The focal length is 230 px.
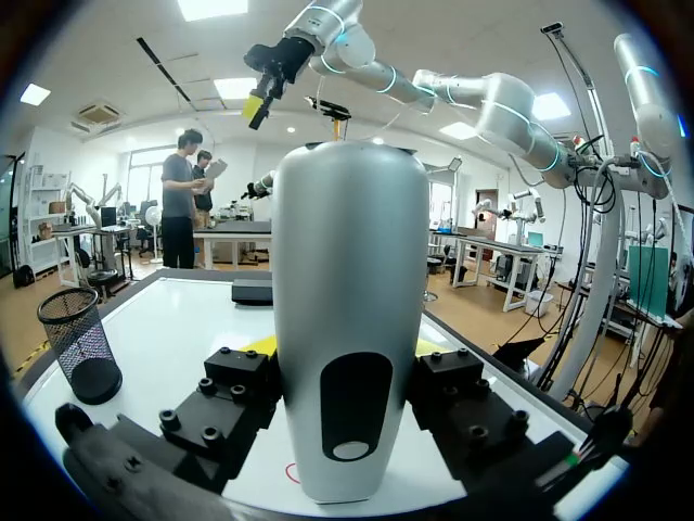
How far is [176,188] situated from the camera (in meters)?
1.509

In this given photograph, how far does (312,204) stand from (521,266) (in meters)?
3.633

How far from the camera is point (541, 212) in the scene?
230.9 centimetres

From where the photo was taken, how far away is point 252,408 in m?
0.061

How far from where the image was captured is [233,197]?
4475 millimetres

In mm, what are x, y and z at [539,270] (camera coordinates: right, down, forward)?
(4038, 344, 3546)

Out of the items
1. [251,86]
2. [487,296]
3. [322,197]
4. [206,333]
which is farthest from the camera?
[487,296]

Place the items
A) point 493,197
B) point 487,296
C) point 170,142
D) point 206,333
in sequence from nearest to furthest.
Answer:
1. point 206,333
2. point 487,296
3. point 170,142
4. point 493,197

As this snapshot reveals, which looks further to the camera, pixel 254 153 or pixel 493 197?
pixel 493 197

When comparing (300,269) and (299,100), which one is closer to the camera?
(300,269)

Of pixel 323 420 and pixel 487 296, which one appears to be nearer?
pixel 323 420

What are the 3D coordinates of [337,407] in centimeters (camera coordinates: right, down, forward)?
(-0.3, 5.4, 6.8)

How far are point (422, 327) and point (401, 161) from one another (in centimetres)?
34.4

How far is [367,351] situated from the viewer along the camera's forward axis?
68 mm

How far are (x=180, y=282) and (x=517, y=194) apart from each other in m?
3.501

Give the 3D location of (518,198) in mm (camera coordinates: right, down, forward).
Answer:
(2362, -774, 2434)

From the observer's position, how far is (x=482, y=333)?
173.7 centimetres

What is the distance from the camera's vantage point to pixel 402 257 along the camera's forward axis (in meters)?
0.070

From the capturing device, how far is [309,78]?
2.211m

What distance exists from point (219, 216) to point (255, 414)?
13.623 ft

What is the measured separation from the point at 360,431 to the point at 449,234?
13.295 ft

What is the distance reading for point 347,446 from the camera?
0.222 ft

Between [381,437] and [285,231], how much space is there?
0.093 m
